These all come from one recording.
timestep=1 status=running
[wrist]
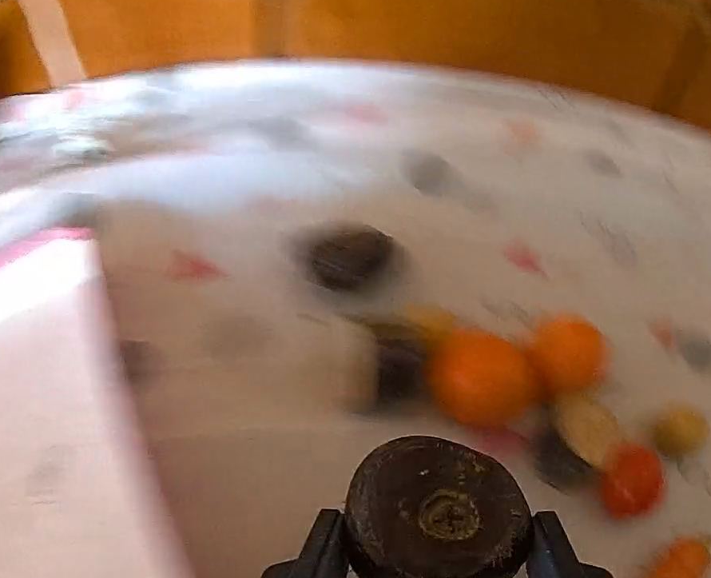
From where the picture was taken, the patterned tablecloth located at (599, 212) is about 325 millimeters away.
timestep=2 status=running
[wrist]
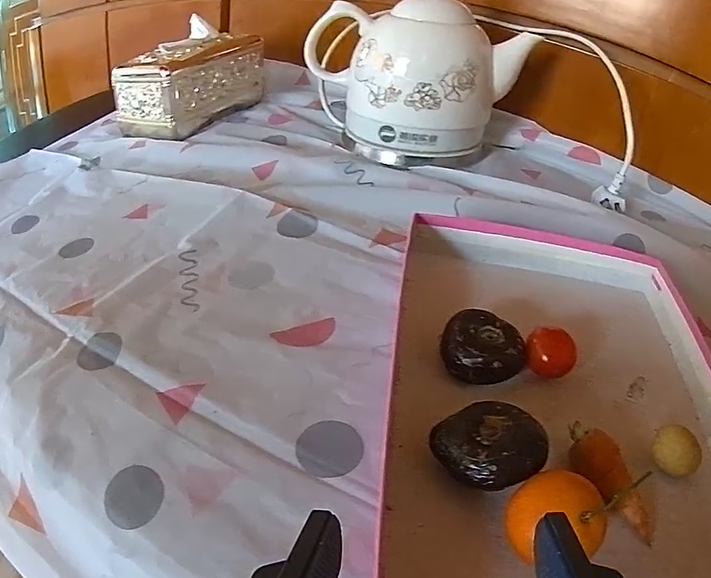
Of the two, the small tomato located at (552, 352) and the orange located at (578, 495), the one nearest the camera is the orange.
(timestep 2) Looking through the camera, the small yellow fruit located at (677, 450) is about 191 millimeters away.
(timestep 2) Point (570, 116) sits 515 millimeters from the camera.
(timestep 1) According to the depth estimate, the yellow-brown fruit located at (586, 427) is 178 millimeters from the camera.
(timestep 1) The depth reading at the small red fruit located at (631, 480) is 163 millimeters.
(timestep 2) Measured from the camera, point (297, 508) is 189 millimeters away.
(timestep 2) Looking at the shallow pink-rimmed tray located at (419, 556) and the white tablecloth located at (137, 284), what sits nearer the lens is the shallow pink-rimmed tray.
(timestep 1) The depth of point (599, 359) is 196 millimeters.
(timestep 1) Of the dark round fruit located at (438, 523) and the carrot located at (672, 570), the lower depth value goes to the dark round fruit.
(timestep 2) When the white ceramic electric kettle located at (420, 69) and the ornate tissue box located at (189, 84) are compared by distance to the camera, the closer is the white ceramic electric kettle.
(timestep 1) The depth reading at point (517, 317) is 250 millimeters.
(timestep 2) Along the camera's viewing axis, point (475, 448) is 185 millimeters out.
